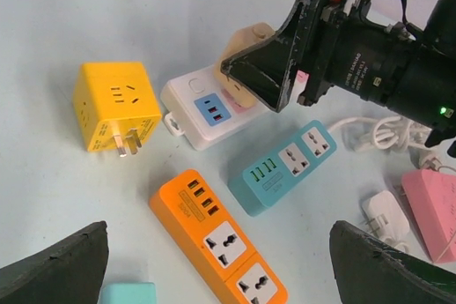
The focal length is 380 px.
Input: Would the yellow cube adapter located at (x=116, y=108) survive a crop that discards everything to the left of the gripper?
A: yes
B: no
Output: B: no
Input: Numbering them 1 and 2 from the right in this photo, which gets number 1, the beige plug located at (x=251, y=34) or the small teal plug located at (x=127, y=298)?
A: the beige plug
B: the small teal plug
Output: A: the beige plug
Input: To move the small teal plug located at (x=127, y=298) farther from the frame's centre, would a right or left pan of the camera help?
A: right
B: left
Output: A: right
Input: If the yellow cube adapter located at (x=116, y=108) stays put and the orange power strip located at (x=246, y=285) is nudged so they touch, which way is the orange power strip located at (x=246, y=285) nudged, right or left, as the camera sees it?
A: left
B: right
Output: A: left
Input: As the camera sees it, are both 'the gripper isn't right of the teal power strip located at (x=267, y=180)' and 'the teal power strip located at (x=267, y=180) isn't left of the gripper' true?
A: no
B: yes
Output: B: yes
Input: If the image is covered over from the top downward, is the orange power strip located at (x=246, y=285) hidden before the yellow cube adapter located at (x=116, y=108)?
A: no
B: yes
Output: A: no
